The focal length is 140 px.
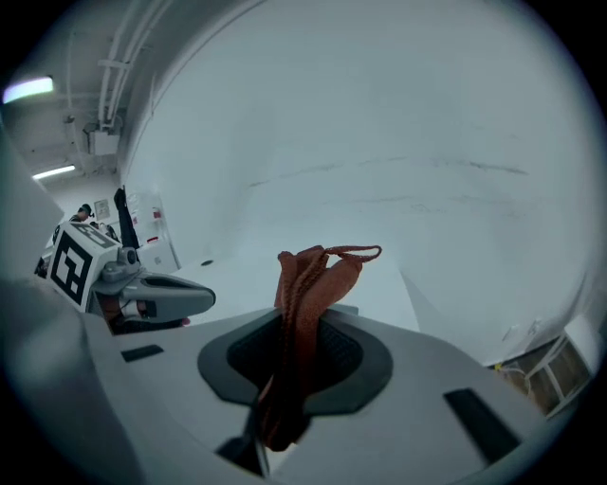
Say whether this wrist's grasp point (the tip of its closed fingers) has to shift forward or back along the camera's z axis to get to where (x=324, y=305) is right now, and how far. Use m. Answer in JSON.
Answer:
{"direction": "back", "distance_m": 0.018}

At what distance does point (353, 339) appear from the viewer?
6.2 cm

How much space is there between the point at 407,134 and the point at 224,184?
2.307ft

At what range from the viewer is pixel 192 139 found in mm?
588

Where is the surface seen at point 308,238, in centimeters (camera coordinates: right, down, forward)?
(1.9, 0.0, 49.5)

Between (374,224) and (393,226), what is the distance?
0.186 ft

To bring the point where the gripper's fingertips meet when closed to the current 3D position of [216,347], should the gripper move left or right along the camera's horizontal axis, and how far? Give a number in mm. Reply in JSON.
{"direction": "left", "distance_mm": 31}

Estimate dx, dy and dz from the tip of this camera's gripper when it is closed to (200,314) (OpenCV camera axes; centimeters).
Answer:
(-25.4, 14.3, 18.8)

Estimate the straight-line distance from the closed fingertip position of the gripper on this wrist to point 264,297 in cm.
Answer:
28.2

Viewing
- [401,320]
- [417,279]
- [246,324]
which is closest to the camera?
[246,324]

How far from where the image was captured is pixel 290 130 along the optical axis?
1.333ft

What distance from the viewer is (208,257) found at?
710mm

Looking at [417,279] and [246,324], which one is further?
[417,279]

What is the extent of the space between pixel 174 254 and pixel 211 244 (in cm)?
74.8

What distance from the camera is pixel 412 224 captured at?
0.356 m

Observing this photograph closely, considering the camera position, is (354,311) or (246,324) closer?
(246,324)

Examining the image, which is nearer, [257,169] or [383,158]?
[383,158]

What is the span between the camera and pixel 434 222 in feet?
1.071

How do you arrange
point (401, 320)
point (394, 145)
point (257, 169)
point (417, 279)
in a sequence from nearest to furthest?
point (401, 320)
point (394, 145)
point (417, 279)
point (257, 169)

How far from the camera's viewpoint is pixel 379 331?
2.51 inches

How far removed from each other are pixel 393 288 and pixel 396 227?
0.576ft

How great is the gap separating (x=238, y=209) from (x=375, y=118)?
59.5 cm

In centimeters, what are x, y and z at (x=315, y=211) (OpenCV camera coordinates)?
(4.0, -8.6, 46.0)

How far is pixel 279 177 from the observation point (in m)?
0.473

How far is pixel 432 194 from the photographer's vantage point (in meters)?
0.310

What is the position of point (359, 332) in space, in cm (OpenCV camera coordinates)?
(3.0, 5.0, 6.5)

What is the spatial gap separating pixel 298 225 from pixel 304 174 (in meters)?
0.173
